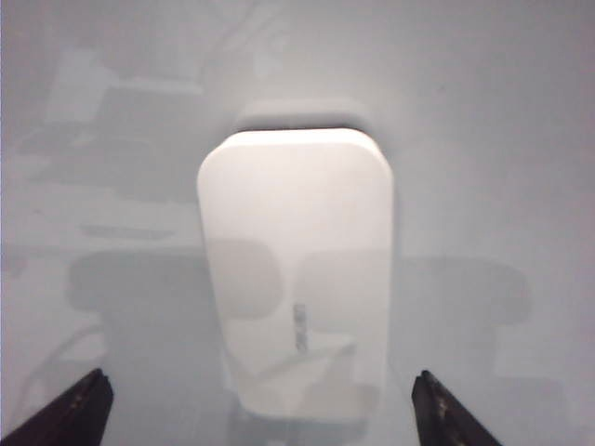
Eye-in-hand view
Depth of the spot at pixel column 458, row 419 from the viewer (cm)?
8.2 centimeters.

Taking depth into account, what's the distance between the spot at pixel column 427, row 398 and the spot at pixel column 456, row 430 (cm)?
1.0 centimeters.

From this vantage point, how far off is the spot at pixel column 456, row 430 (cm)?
7.9 centimeters.

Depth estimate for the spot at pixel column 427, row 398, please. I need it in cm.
8.8 centimeters.

